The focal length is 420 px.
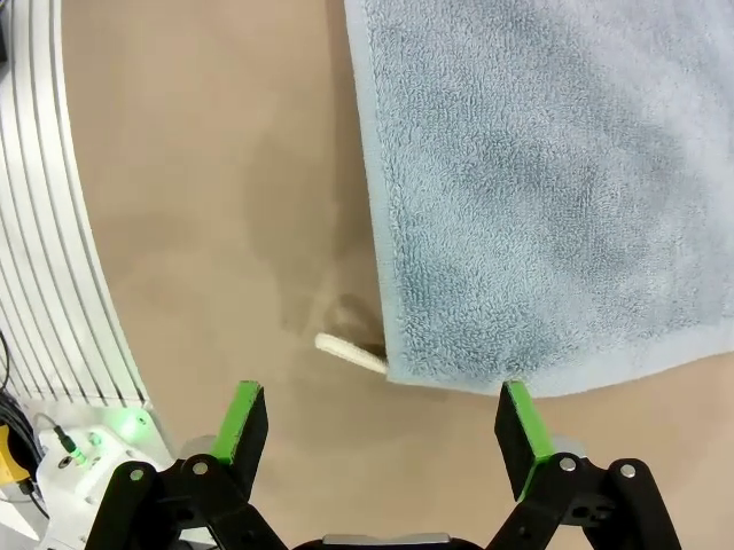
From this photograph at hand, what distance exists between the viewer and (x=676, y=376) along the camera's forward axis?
0.541 feet

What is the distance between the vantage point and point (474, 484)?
0.640 feet

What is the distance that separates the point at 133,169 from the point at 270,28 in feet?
0.247

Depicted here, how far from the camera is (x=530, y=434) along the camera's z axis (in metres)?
0.103

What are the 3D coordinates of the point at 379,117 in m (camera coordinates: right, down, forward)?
(0.003, -0.055, 0.130)

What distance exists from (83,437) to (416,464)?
39.3 cm

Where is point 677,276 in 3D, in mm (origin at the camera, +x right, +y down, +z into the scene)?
(133, -3, 145)

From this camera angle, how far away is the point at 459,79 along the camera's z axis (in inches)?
4.89

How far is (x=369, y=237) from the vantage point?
0.149 metres

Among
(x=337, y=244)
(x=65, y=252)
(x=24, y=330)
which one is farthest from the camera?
(x=24, y=330)

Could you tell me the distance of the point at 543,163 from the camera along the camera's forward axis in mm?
133

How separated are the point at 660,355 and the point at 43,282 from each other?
19.41 inches

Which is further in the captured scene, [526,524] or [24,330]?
[24,330]

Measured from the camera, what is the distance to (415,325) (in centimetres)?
15.8

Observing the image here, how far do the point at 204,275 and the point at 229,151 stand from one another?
0.051 m

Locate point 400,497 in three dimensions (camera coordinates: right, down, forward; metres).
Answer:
(0.017, 0.114, 0.201)

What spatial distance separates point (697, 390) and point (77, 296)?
1.586ft

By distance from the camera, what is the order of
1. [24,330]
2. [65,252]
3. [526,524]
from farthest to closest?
[24,330] → [65,252] → [526,524]

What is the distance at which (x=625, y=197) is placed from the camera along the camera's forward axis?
13.5 cm

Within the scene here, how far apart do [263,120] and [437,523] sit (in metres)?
0.222

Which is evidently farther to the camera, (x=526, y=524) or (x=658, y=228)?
(x=658, y=228)

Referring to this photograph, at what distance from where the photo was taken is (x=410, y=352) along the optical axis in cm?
16.3
